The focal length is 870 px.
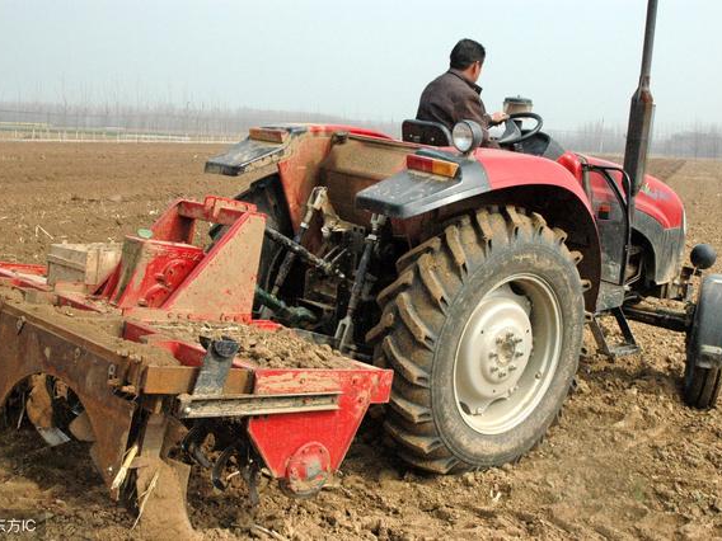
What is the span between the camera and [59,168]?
18.3 metres

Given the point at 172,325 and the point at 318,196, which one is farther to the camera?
the point at 318,196

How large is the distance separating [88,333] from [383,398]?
3.75 ft

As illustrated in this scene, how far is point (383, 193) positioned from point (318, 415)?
963 mm

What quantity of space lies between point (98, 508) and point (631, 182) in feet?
11.5

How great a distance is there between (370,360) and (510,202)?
3.59 feet

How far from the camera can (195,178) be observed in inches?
755

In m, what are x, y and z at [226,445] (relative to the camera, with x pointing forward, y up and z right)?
(3.25, -0.65, -0.50)

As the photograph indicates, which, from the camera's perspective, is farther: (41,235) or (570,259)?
(41,235)

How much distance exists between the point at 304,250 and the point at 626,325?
2294 mm

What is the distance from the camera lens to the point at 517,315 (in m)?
4.14

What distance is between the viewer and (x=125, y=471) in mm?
2871

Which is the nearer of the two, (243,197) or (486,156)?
(486,156)

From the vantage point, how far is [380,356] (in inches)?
143

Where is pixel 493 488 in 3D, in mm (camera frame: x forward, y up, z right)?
(3888, -971, 592)

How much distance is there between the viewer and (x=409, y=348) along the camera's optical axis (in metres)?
3.59

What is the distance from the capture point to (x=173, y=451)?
12.1ft

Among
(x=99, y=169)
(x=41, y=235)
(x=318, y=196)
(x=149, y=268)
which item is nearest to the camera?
(x=149, y=268)

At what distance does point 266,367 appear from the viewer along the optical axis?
311cm

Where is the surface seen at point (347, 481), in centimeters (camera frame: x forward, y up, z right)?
(381, -92, -6)

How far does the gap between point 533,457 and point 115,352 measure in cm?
225

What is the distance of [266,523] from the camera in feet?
10.9

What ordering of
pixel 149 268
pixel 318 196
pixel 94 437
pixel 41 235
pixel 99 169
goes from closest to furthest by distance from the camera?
1. pixel 94 437
2. pixel 149 268
3. pixel 318 196
4. pixel 41 235
5. pixel 99 169
